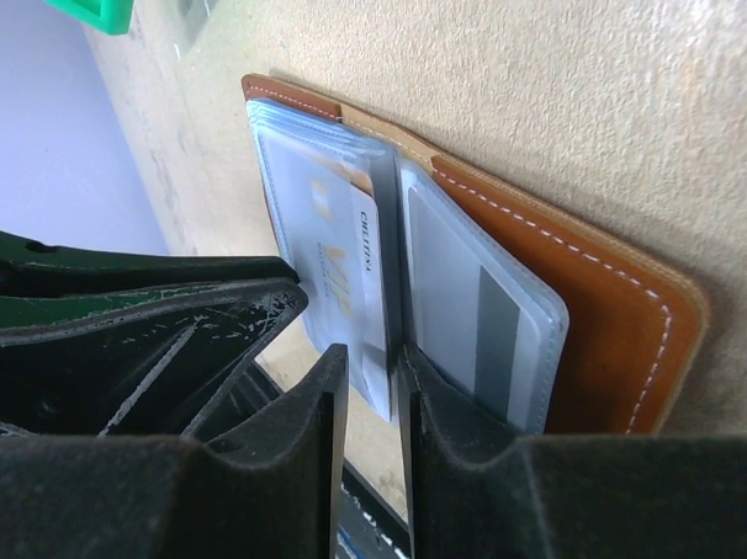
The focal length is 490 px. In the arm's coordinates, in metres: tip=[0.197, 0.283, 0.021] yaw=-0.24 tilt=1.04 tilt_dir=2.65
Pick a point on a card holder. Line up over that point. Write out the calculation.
Card holder: pixel (637, 314)
Where the gripper would land: (373, 353)
Error right in the picture ≈ 0.065 m
Error up in the picture ≈ 0.059 m
Picture right, in the arm's axes = (cos(yaw), sin(yaw)) = (cos(-0.24), sin(-0.24)) = (0.971, -0.238)
Picture up, in the arm's axes = (-sin(yaw), cos(yaw)) = (0.238, 0.971)
Move = error right · picture right + error up · picture up = 0.065 · (0.971, -0.238) + 0.059 · (0.238, 0.971) = (0.077, 0.042) m
Target = tip + move = (0.197, 0.283) + (0.077, 0.042) = (0.274, 0.325) m
Distance to move = √(0.077² + 0.042²) = 0.088 m
Already lined up (within 0.02 m)? 0.088 ≥ 0.02, so no
